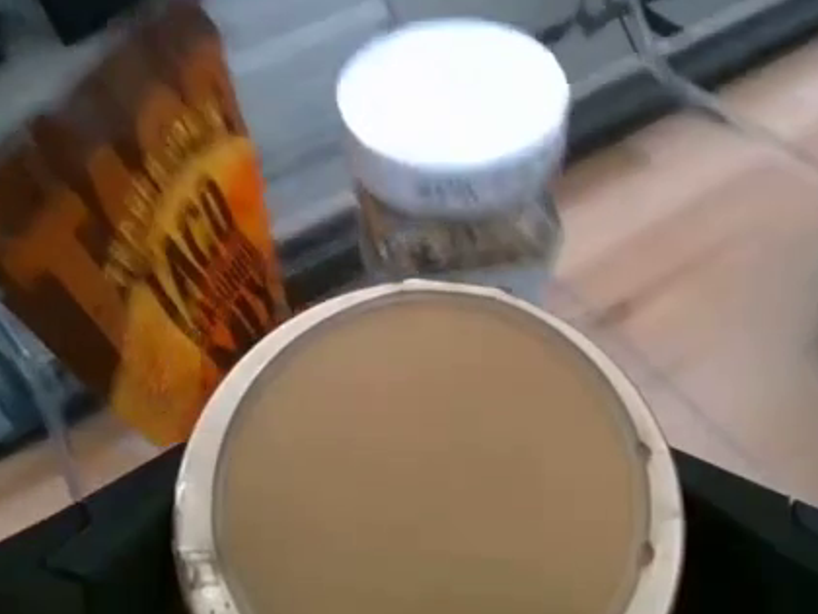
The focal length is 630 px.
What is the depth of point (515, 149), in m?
0.113
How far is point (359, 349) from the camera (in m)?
0.082
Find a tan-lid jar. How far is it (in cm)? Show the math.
Location: (415, 480)
Endpoints: (176, 485), (678, 485)
Apparent size = 678 - 176 = 502 px
Physical size: about 5.9 cm
Distance = focal length * physical size / apparent size = 630 * 5.9 / 502 = 7.4 cm
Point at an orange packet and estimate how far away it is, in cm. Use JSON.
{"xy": [152, 246], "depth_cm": 13.0}
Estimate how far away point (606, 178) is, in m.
0.257
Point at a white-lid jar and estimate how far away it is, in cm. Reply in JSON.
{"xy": [454, 135], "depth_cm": 11.5}
